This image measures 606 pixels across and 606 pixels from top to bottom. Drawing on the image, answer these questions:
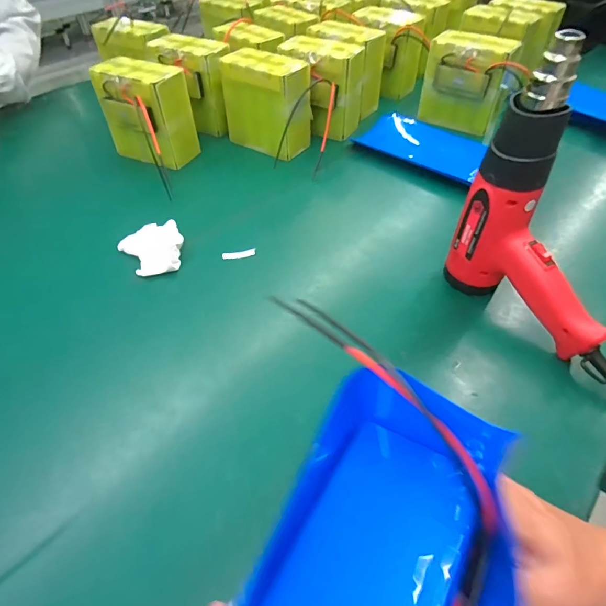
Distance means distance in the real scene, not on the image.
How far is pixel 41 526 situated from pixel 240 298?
0.990 feet

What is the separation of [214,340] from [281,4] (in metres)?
0.830

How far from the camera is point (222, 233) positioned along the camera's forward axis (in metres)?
0.580

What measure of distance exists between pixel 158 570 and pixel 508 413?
1.152ft

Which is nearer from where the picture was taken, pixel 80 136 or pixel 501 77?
pixel 501 77

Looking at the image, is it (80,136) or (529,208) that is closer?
(529,208)

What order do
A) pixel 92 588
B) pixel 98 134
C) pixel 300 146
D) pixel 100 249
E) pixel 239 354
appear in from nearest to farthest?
pixel 92 588 → pixel 239 354 → pixel 100 249 → pixel 300 146 → pixel 98 134

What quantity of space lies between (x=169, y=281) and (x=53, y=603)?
344 millimetres

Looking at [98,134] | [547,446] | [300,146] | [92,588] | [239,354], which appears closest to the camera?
[92,588]

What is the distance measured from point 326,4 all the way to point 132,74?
0.520m

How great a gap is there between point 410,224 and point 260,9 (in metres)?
0.632

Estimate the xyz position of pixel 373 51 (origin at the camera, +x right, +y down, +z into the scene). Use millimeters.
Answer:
(131, -468, 759)

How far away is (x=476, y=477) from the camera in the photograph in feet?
0.657

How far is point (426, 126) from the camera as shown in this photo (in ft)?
2.593

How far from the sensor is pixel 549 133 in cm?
37.3

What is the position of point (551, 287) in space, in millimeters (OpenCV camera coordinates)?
(256, -16, 420)

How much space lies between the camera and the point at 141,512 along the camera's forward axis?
14.11 inches

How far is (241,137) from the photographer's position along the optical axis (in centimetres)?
76.0

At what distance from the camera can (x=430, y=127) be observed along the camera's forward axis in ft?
2.590

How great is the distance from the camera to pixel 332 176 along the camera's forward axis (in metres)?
0.689

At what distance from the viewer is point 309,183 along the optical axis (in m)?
0.666

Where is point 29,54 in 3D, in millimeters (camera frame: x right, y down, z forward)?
(-589, -534, 877)

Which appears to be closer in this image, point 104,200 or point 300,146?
point 104,200
